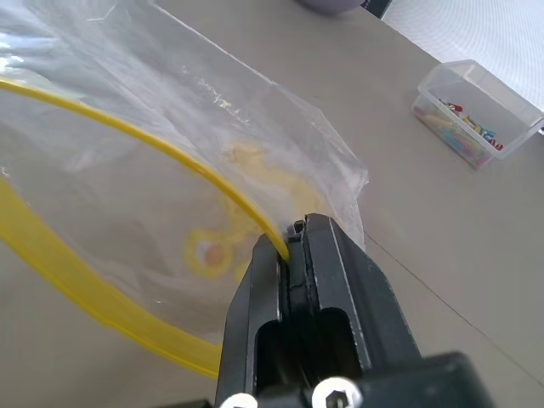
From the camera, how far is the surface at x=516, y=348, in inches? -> About 10.1 inches
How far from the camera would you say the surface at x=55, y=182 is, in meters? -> About 0.132 meters
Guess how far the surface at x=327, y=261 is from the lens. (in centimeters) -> About 6.9 centimeters
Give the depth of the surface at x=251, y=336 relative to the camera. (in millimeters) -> About 61 millimeters
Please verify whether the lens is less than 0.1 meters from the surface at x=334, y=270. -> Yes
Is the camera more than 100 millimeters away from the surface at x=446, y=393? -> No
